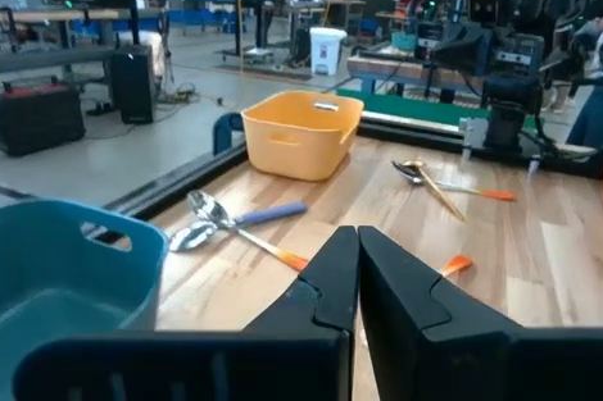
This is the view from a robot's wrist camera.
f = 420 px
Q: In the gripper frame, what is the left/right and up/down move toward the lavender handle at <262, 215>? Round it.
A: 8cm left, 15cm down
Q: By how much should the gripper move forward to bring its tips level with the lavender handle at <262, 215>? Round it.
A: Approx. 32cm
